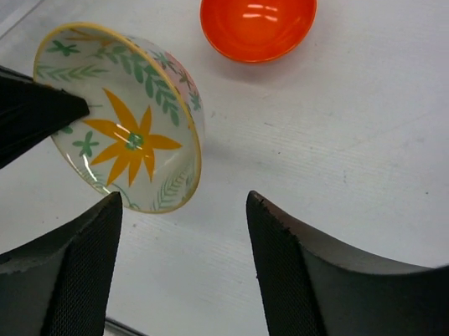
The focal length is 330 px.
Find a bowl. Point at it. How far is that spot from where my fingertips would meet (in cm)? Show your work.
Where the fingertips would meet: at (184, 192), depth ≈ 14.9 cm
Bowl: at (258, 9), depth ≈ 34.7 cm
Forward = object depth − fingertip depth = 34.7 − 14.9 = 19.8 cm
Right of the fingertips ≈ 7.6 cm
Down from the fingertips ≈ -17.0 cm
Straight-line distance = √(forward² + right² + down²) = √(19.8² + 7.6² + (-17.0)²) = 27.2 cm
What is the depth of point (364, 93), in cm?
33.9
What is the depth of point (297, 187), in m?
0.347
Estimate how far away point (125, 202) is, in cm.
21.6
